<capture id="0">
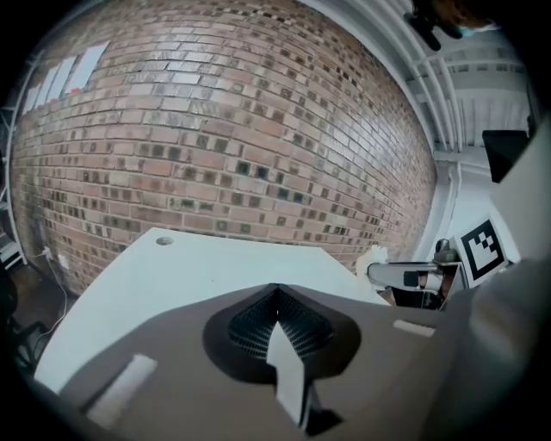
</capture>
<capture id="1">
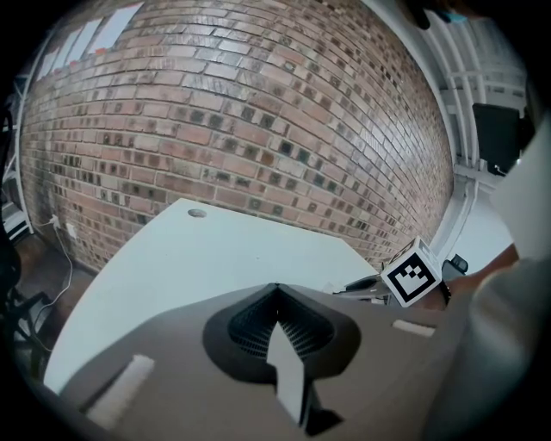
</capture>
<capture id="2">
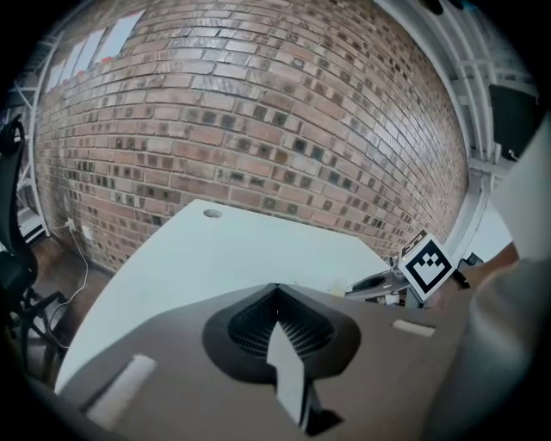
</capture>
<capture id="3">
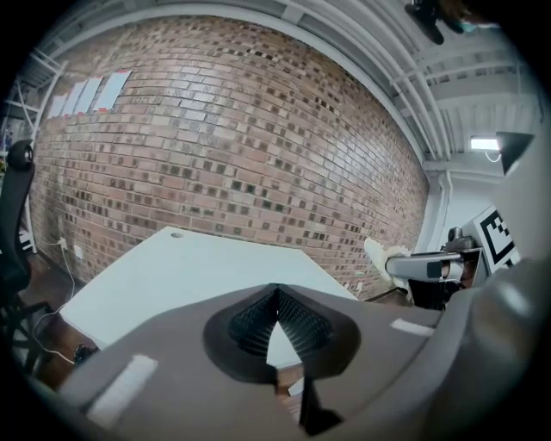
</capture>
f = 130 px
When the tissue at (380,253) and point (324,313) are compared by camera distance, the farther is the tissue at (380,253).
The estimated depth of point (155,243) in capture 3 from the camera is 38.5 centimetres.
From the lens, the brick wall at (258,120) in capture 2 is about 36.8 centimetres away.
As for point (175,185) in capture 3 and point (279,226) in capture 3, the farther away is point (279,226) in capture 3.
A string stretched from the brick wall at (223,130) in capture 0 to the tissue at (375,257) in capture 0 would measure 56.2 centimetres.
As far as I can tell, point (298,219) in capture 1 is 58.4 centimetres from the camera.
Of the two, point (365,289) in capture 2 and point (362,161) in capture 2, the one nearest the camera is point (365,289) in capture 2.
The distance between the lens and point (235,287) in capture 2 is 18.9 centimetres.
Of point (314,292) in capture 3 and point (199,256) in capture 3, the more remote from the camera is point (199,256) in capture 3.
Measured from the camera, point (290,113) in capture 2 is 37.1 centimetres away.
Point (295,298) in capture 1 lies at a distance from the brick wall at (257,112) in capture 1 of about 51.1 centimetres.
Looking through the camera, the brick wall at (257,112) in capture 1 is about 36.3 centimetres away.
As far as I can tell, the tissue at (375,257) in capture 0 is 16.5 centimetres from the camera.
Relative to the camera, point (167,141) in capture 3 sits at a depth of 48.4 centimetres.
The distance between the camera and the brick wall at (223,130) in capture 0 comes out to 39.8 centimetres.
